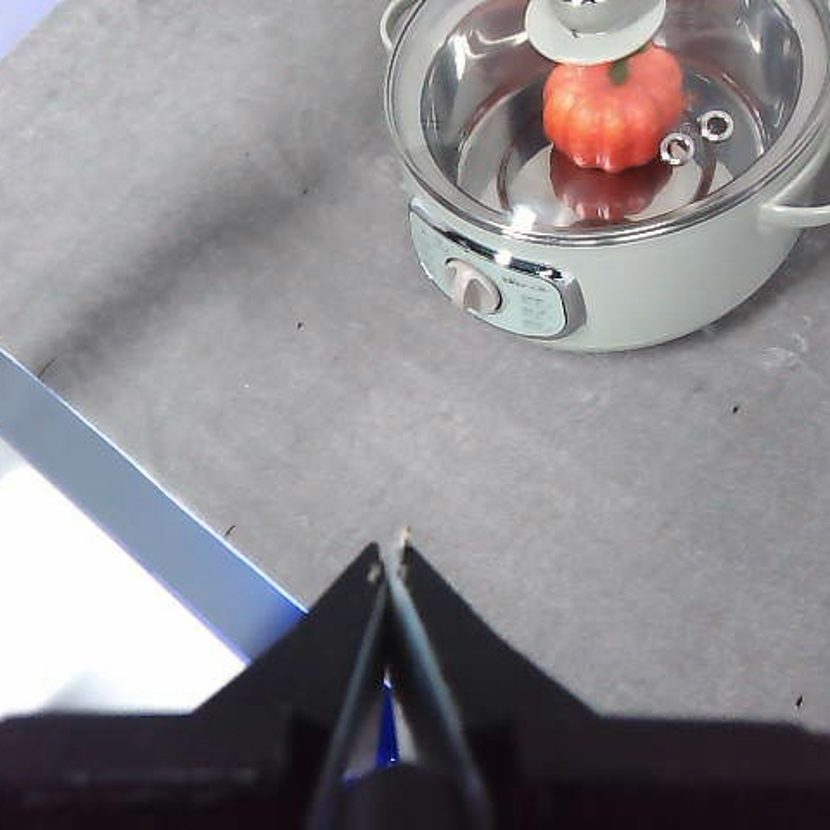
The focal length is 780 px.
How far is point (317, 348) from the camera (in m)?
0.567
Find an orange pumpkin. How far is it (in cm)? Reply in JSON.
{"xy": [611, 113], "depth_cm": 45.8}
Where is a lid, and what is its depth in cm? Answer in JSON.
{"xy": [758, 61], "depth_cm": 46.3}
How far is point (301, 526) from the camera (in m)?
0.515
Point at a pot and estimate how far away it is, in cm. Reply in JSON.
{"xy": [635, 263], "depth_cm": 39.8}
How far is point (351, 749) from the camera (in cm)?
9.1
